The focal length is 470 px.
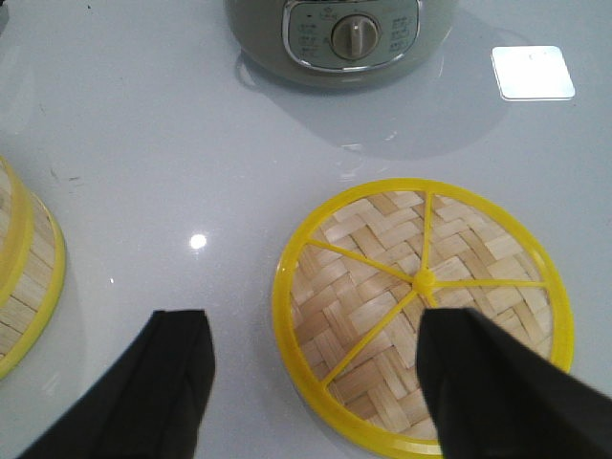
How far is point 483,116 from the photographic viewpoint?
473 millimetres

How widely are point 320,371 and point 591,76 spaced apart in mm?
421

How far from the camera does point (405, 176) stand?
0.44m

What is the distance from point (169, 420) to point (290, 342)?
26.8 centimetres

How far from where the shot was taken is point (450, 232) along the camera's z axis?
369 mm

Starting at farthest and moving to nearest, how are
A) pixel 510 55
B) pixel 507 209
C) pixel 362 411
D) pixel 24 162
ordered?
pixel 510 55 → pixel 24 162 → pixel 507 209 → pixel 362 411

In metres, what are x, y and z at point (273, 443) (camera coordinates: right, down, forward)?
(-0.020, 0.154, 0.324)

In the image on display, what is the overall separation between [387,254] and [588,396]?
0.937ft

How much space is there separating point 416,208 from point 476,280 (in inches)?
2.99

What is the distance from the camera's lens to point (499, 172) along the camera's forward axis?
1.432 ft

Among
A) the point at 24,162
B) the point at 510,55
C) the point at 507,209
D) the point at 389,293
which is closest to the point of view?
the point at 389,293

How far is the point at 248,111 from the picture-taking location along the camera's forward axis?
1.597 feet

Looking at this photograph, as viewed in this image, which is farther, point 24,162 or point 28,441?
point 24,162

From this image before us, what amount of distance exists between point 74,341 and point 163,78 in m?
0.29

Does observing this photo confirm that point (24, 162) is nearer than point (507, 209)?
No

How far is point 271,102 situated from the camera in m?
0.49

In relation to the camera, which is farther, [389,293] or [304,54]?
[304,54]

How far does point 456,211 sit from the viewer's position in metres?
0.39

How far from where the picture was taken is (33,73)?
52.7 centimetres

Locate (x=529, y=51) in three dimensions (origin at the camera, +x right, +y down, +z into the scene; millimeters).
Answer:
(248, -183, 520)

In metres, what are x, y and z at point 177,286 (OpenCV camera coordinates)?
(-0.103, 0.056, 0.387)

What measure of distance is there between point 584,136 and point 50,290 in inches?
19.44

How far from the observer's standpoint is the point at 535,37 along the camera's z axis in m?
0.53
